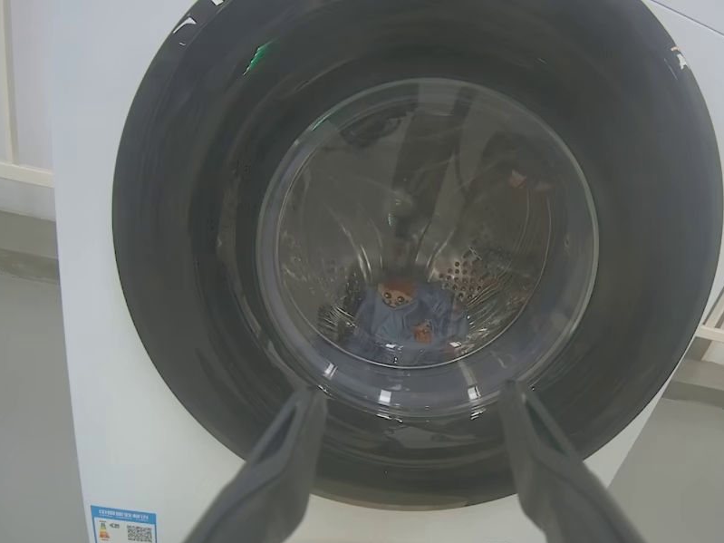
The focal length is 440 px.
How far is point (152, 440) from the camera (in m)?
0.415
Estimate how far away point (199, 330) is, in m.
0.348
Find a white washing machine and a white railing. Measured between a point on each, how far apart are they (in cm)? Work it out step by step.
White washing machine: at (282, 223), depth ≈ 36.3 cm
White railing: at (4, 169), depth ≈ 89.8 cm
Difference across the image ≈ 82.0 cm
Depth difference = 89.8 - 36.3 = 53.5 cm
Total distance = √(difference across the image² + depth difference²) = √(82.0² + 53.5²) = 97.9 cm
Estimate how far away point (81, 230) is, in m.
0.329
